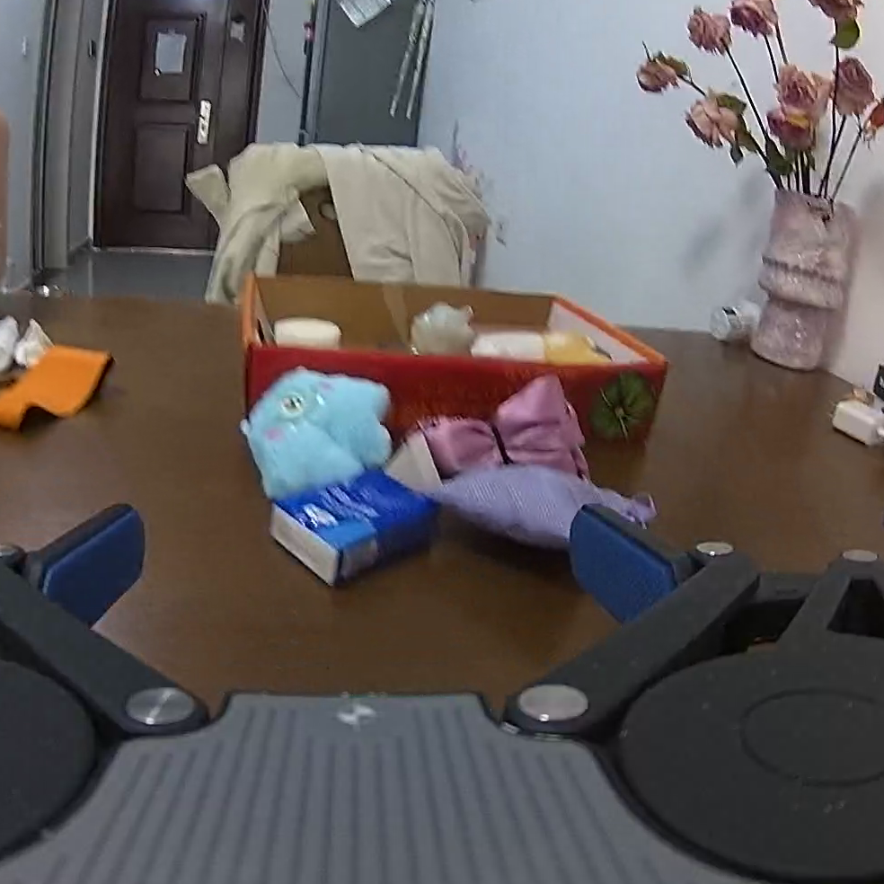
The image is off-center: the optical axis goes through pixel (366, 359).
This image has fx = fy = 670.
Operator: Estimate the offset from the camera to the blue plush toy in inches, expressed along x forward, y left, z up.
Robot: (15.4, 1.1, -2.0)
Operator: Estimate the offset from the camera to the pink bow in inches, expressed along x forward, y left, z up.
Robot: (15.9, -4.2, -2.0)
